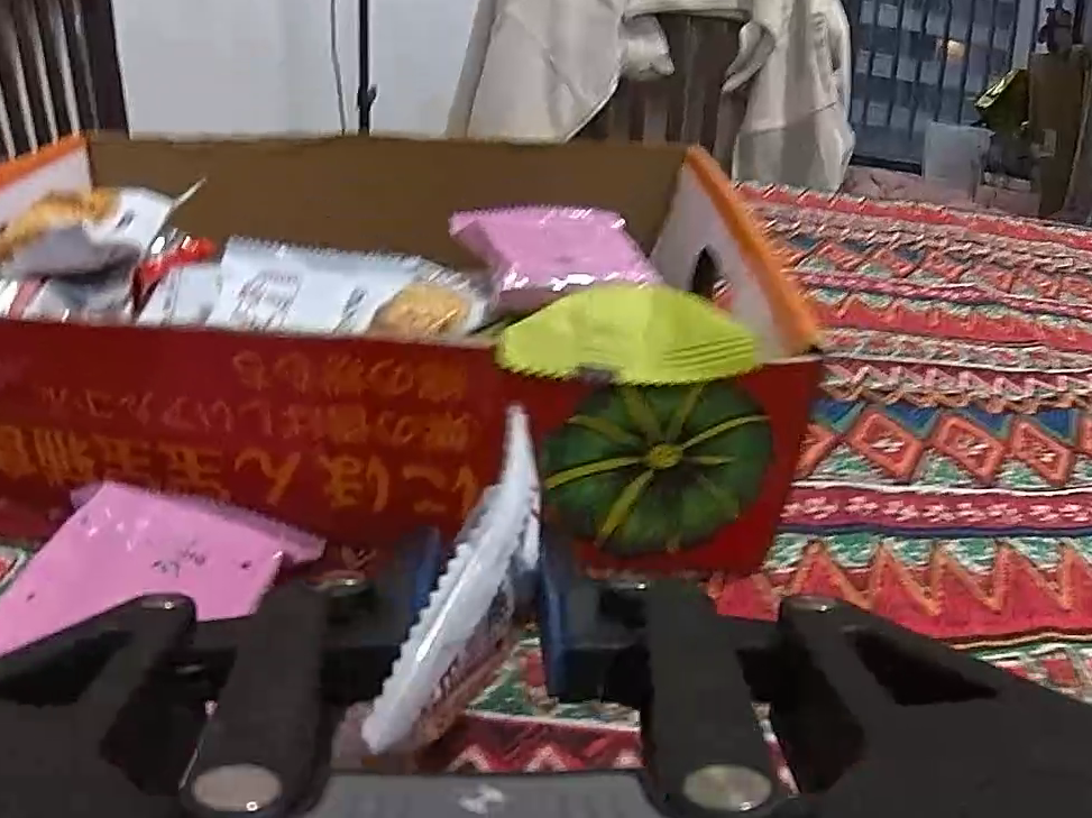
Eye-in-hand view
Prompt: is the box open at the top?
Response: Yes, it's open.

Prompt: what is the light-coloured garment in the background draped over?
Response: It's draped over a chair.

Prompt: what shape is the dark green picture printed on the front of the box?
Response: It's round.

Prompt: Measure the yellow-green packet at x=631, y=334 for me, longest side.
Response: Approx. 0.059 m.

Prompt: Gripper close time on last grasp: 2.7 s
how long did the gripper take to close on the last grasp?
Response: It took 2.7 s to close.

